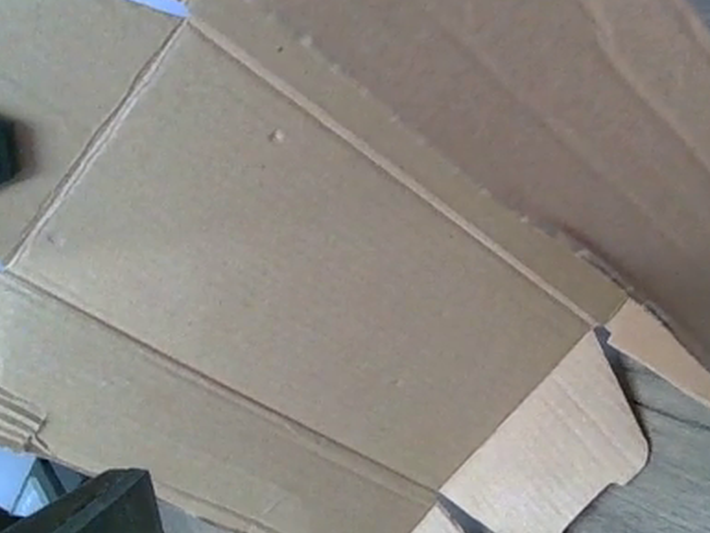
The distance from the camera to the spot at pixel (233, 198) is 0.208 m.
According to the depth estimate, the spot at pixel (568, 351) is 0.262 m from the camera.
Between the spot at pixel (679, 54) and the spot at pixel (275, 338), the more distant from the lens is the spot at pixel (275, 338).
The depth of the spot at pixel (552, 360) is 0.262 m.
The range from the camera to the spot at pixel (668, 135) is 0.099 m.
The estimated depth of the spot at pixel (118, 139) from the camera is 0.197 m.
